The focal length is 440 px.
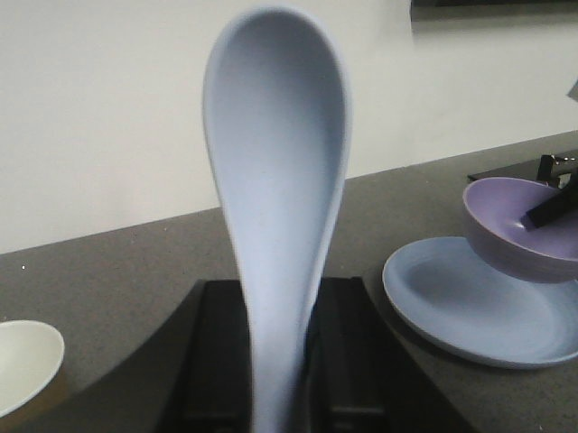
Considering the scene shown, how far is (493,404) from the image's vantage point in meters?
0.404

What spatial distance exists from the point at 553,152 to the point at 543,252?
63.6 cm

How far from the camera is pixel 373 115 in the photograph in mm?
834

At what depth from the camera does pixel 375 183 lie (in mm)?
842

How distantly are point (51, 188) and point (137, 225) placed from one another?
0.441ft

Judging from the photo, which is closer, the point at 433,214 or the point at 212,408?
the point at 212,408

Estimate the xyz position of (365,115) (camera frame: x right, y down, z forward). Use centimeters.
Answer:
(16.0, -15.1, 82.5)

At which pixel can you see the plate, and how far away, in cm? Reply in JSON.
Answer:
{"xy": [470, 299], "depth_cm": 52.4}

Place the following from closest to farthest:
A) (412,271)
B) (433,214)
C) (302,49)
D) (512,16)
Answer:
(302,49)
(412,271)
(433,214)
(512,16)

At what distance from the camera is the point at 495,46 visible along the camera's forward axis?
894 mm

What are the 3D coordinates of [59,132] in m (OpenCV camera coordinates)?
(-0.299, -0.090, 0.613)

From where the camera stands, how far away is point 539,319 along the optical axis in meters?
0.492

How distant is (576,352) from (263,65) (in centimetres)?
45.5

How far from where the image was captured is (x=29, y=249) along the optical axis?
2.137 ft

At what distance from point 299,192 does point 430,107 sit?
2.778ft

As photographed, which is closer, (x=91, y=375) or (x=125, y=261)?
(x=91, y=375)

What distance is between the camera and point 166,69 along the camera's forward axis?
2.106 feet

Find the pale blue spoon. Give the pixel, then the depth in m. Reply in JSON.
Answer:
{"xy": [275, 180], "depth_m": 0.112}

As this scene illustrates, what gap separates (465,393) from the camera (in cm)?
41.4
